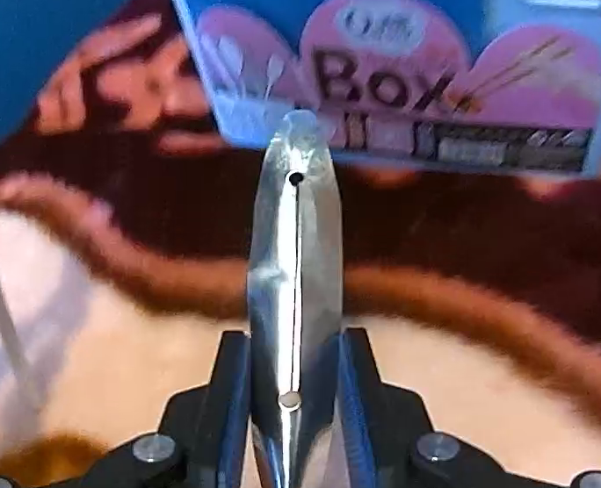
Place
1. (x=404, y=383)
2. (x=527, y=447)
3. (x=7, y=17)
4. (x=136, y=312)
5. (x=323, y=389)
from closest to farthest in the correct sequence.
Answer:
(x=323, y=389), (x=527, y=447), (x=404, y=383), (x=136, y=312), (x=7, y=17)

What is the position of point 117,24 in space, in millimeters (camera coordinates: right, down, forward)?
(-147, -174, 387)

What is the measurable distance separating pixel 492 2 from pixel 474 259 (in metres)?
0.088

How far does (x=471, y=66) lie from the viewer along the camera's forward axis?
0.175 metres

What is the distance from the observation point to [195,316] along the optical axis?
0.198 metres

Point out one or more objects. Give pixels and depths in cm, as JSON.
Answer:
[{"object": "blue utensil box", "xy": [376, 39], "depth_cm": 17.8}]

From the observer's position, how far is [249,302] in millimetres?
123

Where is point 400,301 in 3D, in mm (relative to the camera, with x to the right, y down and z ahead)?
(34, 20, 181)

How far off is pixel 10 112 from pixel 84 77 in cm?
31.4

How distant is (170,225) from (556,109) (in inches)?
6.50

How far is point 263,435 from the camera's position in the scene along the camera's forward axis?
10.8 cm

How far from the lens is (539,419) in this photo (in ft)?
0.468

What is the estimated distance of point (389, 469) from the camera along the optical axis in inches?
3.13

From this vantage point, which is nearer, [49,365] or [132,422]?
[132,422]

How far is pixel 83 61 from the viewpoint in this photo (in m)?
0.364

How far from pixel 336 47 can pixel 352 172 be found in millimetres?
57

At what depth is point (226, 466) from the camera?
0.081 m

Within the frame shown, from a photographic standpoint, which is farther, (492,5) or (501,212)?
(501,212)
